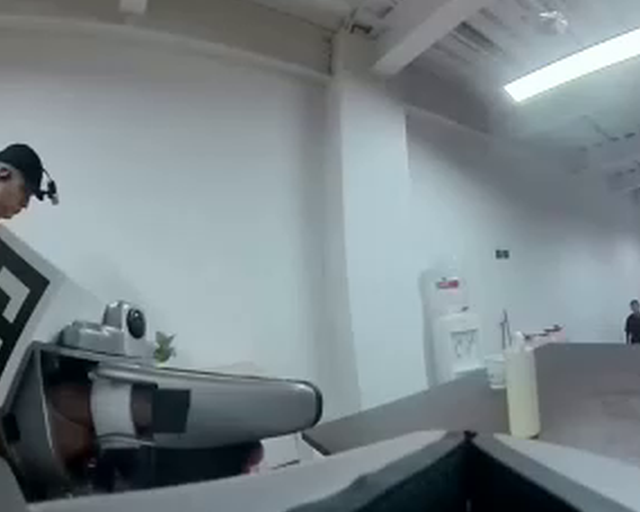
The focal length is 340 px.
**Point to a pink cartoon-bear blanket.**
No pink cartoon-bear blanket visible.

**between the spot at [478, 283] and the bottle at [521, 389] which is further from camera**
spot at [478, 283]

